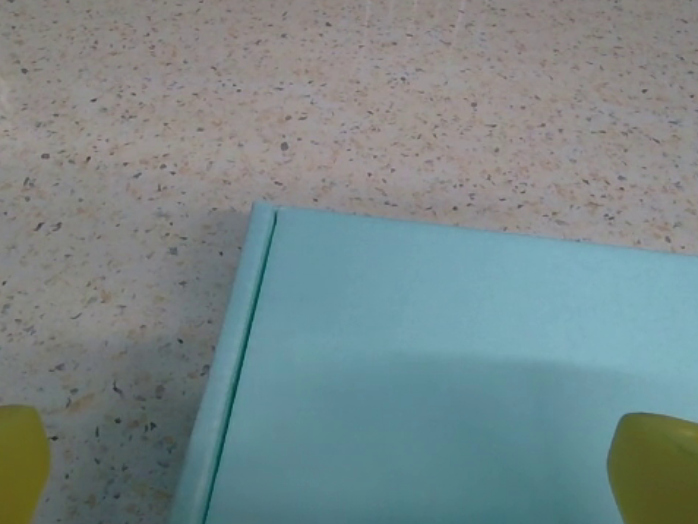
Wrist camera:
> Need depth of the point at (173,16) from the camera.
30.2 cm, roughly.
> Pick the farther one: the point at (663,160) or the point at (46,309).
The point at (663,160), by depth.
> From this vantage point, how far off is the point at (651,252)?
Maybe 16.4 cm.
